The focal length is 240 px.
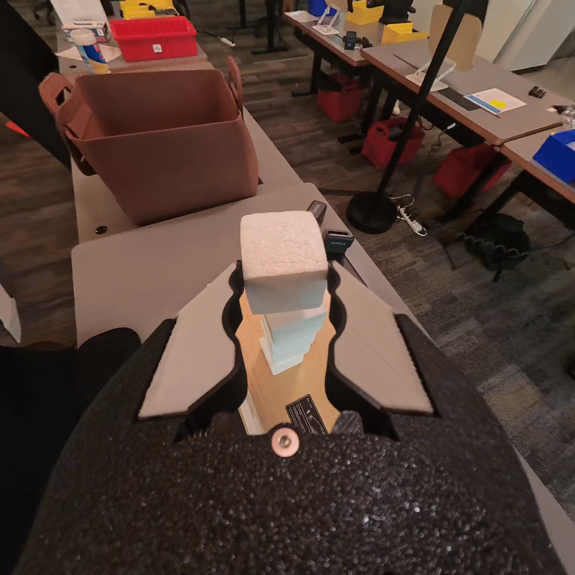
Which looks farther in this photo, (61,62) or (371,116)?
(371,116)

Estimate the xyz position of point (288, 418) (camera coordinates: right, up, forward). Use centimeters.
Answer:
(0.2, -18.2, 33.4)

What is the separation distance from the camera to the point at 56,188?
1906mm

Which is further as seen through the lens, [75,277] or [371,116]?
[371,116]

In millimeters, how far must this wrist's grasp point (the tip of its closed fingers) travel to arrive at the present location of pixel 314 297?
27

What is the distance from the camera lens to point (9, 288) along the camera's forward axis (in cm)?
34.6

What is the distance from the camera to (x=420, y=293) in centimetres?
157.0

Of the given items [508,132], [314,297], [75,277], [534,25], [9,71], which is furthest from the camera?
[534,25]

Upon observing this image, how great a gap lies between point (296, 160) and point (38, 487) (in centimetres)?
241.1

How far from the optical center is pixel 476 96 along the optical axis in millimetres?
1398

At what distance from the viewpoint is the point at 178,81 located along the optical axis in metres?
0.749

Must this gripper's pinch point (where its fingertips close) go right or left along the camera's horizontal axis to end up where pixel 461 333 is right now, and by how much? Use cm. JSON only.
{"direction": "right", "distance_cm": 104.3}

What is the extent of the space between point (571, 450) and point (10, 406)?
2.076 m

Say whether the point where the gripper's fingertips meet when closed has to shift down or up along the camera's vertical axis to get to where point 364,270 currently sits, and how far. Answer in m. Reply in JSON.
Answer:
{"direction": "up", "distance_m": 0.033}

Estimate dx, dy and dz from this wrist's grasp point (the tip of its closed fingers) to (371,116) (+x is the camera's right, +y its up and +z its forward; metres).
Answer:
(0.791, 1.589, 2.110)

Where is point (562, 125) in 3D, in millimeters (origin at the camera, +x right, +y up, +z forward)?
(1479, 869, 1298)

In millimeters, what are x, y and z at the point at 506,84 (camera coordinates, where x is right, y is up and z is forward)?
(1361, 1262, 1498)

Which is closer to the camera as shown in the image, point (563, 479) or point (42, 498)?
point (42, 498)

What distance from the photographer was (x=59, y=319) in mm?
1376

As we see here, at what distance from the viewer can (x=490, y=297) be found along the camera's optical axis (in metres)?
1.583

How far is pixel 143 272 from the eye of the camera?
2.105 feet

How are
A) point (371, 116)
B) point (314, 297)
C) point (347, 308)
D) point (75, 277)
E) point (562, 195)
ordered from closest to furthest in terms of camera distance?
point (347, 308) < point (314, 297) < point (75, 277) < point (562, 195) < point (371, 116)

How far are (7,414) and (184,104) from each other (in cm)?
91.6

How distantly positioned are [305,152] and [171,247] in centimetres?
204.6

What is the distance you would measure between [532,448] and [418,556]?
178.6 centimetres

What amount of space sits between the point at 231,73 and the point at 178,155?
276 mm

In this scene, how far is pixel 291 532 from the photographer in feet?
0.131
